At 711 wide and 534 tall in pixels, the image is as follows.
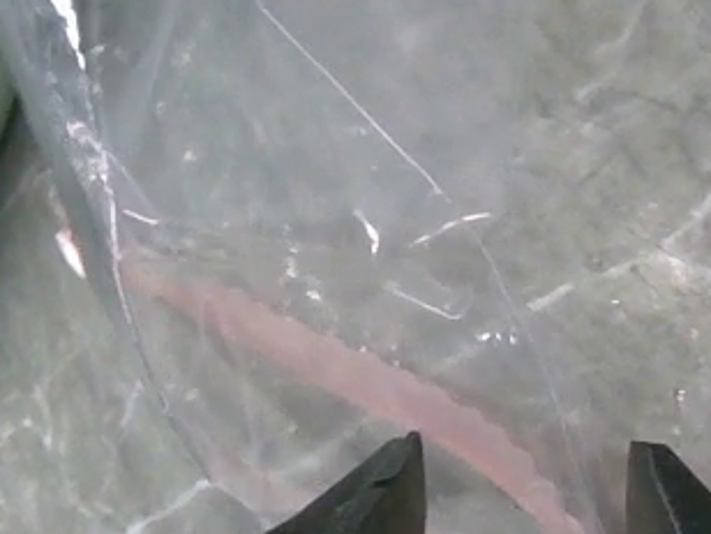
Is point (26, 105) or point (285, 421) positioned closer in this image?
point (285, 421)

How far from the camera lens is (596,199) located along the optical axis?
0.183 meters

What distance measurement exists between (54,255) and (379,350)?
17.9cm

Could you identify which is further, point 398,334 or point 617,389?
point 398,334

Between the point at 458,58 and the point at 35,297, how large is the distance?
228mm

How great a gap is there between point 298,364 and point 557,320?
0.087m

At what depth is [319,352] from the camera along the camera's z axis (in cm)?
25.2

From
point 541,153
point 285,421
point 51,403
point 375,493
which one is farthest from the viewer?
point 51,403

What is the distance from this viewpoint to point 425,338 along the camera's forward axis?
220 mm

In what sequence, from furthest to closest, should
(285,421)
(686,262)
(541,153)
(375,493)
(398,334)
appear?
(285,421) > (398,334) > (541,153) > (686,262) > (375,493)

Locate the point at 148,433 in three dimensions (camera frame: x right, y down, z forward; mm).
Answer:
(-61, 51, 322)

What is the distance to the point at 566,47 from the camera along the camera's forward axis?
189mm

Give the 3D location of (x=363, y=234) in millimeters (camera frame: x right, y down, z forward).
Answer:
(3, -7, 238)

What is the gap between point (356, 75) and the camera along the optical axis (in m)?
0.241

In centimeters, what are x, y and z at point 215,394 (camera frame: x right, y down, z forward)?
(-3.7, 3.6, 29.1)

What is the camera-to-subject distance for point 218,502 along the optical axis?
0.290 metres

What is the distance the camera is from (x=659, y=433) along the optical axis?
0.171 metres

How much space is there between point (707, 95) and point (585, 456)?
0.230 ft

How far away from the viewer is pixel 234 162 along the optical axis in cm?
28.2

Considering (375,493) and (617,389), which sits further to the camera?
(617,389)

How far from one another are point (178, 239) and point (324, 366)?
0.250 feet

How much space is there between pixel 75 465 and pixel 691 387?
0.256m

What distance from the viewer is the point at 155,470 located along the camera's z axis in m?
0.319
